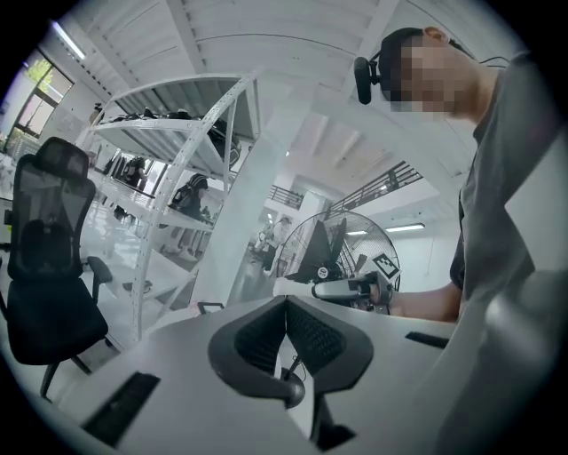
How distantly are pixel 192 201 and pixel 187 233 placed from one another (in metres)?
0.70

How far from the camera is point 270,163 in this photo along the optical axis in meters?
0.93

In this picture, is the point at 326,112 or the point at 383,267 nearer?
the point at 383,267

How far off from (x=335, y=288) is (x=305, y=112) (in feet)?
4.71

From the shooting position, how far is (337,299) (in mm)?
208

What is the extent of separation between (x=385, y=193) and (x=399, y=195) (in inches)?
27.88

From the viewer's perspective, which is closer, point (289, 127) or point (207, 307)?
point (207, 307)

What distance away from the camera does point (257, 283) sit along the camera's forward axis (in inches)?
131.10

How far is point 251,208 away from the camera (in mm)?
898

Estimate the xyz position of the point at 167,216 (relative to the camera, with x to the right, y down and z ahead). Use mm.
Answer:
(-509, -47, 475)

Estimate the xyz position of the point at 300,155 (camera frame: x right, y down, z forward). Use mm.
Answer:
(594, -2609, 4487)

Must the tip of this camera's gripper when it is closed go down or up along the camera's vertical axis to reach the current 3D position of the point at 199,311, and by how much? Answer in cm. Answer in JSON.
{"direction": "down", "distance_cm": 28.0}

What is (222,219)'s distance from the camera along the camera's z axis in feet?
2.82

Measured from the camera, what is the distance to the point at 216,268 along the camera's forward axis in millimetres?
834

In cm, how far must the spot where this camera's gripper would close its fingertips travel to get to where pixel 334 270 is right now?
72.1

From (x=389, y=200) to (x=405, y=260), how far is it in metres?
1.63

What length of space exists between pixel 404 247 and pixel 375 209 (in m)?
1.32

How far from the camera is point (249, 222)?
2.927ft

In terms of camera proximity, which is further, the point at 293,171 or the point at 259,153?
the point at 293,171

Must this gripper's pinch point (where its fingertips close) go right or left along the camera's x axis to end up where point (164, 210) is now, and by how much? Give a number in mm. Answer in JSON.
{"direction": "left", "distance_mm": 477}

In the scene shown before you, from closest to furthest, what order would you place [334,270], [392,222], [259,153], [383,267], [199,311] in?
1. [383,267]
2. [199,311]
3. [334,270]
4. [259,153]
5. [392,222]

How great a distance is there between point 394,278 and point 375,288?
1.87 inches

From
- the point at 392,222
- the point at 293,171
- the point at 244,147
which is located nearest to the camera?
the point at 244,147

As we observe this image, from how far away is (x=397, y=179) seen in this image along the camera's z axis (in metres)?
2.66

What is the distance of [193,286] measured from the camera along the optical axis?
848 millimetres

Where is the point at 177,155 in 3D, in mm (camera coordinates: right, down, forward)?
(-425, -289, 416)

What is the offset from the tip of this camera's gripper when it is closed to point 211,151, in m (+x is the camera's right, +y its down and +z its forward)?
(-0.414, -0.479, 0.532)
